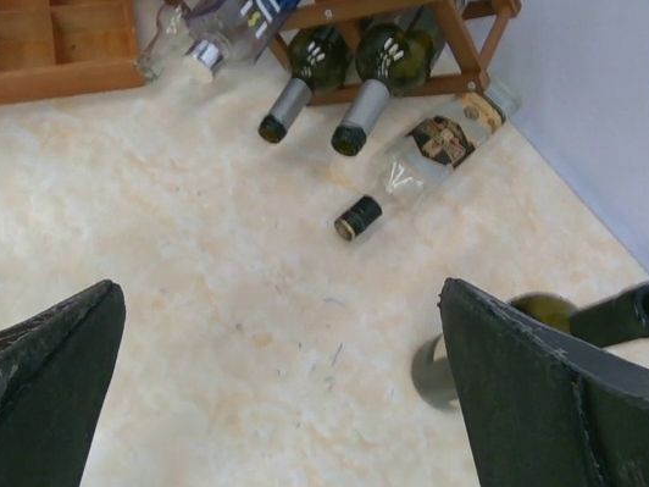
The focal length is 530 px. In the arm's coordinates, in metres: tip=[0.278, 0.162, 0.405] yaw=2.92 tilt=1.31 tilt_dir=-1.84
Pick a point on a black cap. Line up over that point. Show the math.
Black cap: at (362, 214)
Going straight down, the gripper lands at: (221, 412)
Offset right in the image ≈ 0.134 m
Offset up in the image ≈ 0.192 m
Image right, in the arm's axes = (cos(yaw), sin(yaw)) = (cos(2.92), sin(2.92)) = (-0.976, 0.220)
Image up, in the arm's axes = (-sin(yaw), cos(yaw)) = (-0.220, -0.976)
Move = offset right · image right + offset up · image up = 0.134 · (-0.976, 0.220) + 0.192 · (-0.220, -0.976) = (-0.173, -0.158) m
Goal = tip + move = (0.278, 0.162) + (-0.173, -0.158) = (0.105, 0.004) m
Distance to move = √((-0.173)² + (-0.158)²) = 0.234 m
Lined up already (within 0.02 m)? 0.234 ≥ 0.02, so no
